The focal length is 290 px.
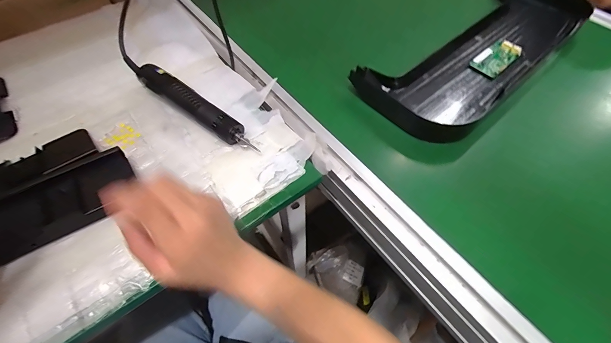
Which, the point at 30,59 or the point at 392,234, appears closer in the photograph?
the point at 392,234

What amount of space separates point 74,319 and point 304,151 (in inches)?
12.30

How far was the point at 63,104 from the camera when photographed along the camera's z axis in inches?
18.16

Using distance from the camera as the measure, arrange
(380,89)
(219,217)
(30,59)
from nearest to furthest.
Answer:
(219,217) → (380,89) → (30,59)

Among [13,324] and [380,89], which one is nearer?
[13,324]

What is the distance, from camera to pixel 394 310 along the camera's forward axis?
0.882m

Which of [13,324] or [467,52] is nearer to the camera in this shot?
[13,324]

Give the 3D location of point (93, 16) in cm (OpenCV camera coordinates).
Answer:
(-40.9, -29.9, 56.7)

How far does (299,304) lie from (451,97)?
0.407 m

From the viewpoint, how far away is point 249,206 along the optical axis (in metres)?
0.370

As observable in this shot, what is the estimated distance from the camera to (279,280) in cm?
28.0

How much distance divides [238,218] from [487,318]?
30.3 cm

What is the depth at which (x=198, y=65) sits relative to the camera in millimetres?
502

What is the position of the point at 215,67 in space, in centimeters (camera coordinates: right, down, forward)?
(-15.1, -17.5, 49.3)

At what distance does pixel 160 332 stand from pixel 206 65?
44.5cm

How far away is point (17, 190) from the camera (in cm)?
34.1

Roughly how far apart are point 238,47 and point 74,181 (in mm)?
294

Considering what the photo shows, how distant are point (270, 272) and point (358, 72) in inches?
12.47

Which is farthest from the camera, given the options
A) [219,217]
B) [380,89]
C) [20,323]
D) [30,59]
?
[30,59]

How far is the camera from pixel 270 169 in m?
0.392

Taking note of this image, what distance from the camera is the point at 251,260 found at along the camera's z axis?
0.875 ft

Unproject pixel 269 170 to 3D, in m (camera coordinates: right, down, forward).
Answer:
(-0.049, -0.001, 0.392)

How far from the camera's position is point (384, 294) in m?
0.871
